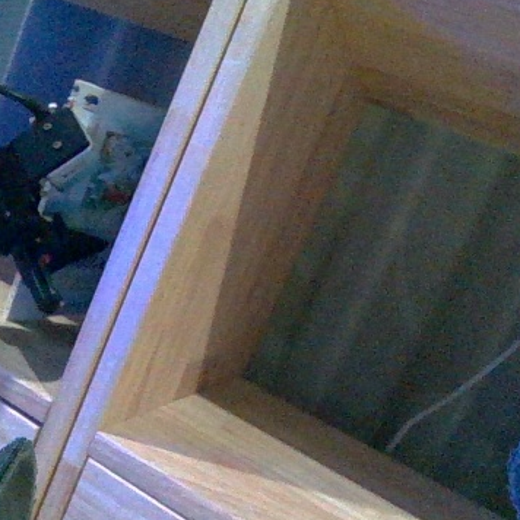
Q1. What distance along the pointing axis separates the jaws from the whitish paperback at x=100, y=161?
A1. 38.4 cm

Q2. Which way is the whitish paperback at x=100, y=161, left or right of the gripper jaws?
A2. left

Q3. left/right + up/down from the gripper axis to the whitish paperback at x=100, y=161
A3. left: 10.4 cm / down: 4.4 cm

